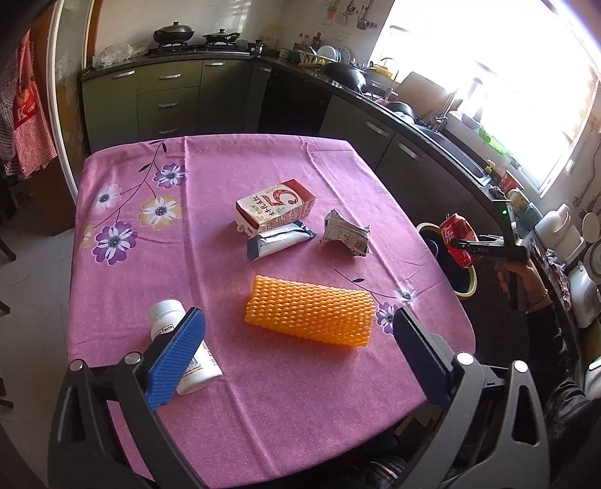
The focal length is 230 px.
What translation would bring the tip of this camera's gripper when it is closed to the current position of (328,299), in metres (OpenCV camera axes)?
(0.032, 0.023, 0.114)

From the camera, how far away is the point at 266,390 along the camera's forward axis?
196 mm

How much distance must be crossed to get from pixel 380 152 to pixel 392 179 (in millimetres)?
126

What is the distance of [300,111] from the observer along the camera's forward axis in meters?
1.17

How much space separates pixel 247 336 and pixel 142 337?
11.6 cm

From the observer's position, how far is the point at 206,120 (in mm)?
1484

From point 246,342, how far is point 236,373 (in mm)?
36

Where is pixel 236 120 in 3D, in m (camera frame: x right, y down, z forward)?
(-0.509, -1.027, 1.647)

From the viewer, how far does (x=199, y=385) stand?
0.16m

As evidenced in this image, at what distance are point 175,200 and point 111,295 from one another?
0.17 meters

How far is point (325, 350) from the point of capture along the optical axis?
24.0 cm

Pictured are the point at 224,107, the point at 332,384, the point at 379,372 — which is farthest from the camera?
the point at 224,107

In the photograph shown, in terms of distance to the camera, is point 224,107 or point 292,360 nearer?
point 292,360

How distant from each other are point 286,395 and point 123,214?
326 millimetres

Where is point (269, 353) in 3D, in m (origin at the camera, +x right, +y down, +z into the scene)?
(-0.030, 0.111, 0.223)

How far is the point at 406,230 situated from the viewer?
429 mm

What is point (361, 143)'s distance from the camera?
0.95 meters

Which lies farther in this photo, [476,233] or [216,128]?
[216,128]

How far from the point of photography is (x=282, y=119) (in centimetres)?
130.8

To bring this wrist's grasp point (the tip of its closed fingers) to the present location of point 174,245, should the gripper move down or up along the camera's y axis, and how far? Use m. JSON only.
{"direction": "up", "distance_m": 0.036}

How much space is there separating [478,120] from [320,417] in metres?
1.22

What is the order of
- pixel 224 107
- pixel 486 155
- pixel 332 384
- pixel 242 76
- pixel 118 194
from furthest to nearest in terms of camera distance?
pixel 224 107
pixel 242 76
pixel 486 155
pixel 118 194
pixel 332 384

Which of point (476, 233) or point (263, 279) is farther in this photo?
point (476, 233)

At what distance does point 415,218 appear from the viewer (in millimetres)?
868

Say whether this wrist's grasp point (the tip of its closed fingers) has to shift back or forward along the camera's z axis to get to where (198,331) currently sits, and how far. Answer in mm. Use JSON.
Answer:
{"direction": "back", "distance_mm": 27}

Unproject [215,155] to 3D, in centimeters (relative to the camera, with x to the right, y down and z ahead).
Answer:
(-16.0, -17.4, 40.0)

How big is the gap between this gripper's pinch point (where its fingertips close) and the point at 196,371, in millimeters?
107
